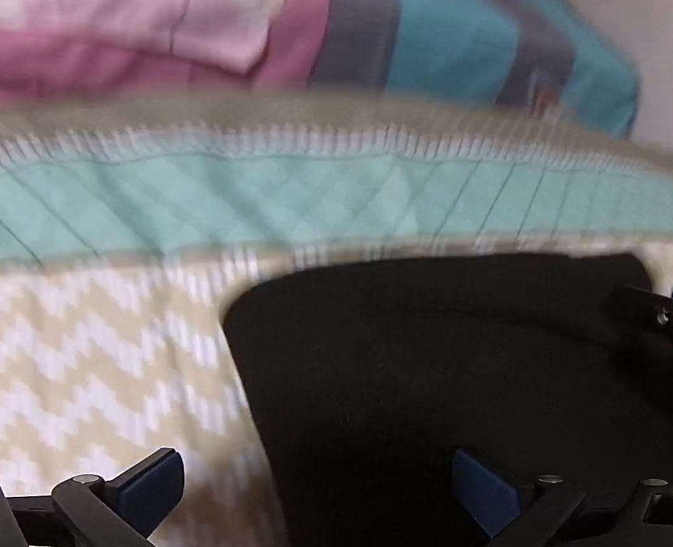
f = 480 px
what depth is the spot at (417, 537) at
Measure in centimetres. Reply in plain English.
16 centimetres.

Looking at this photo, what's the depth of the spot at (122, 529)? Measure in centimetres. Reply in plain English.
I'd estimate 7 centimetres.

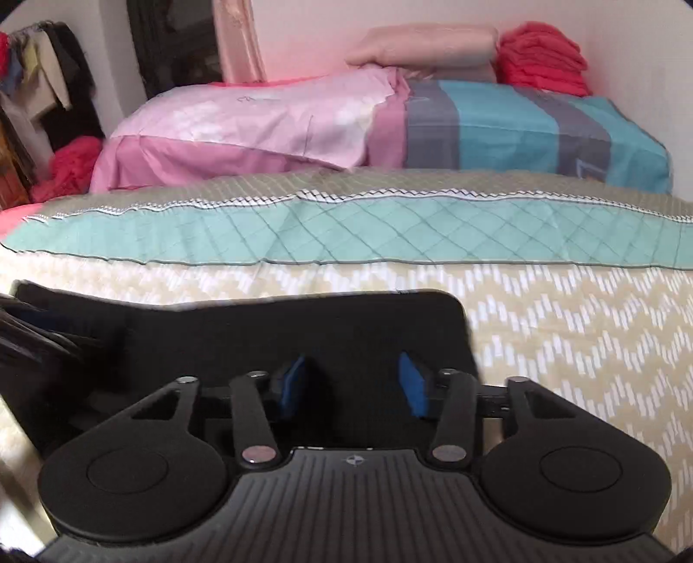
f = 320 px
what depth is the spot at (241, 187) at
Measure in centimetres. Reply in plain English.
34 centimetres.

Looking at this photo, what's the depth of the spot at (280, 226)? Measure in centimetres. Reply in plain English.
I'd estimate 27 centimetres.

